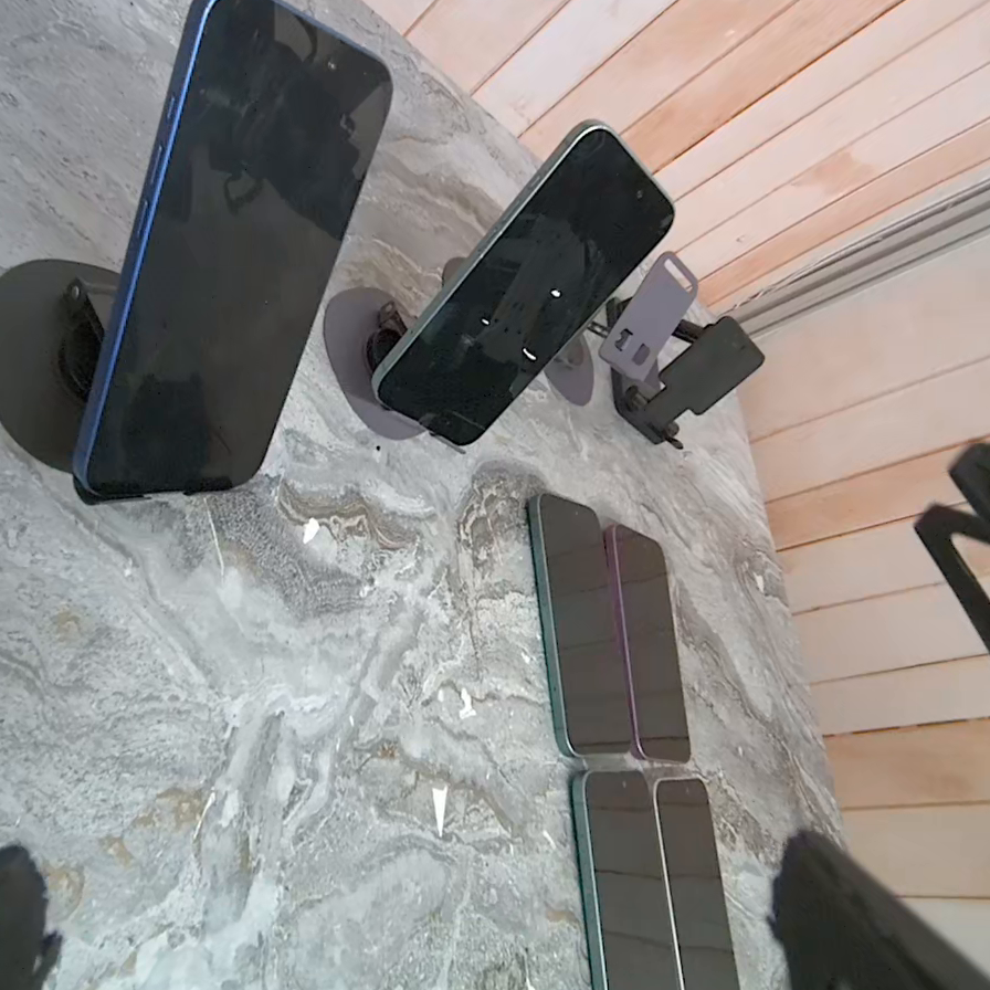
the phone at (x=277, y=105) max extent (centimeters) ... 14.1
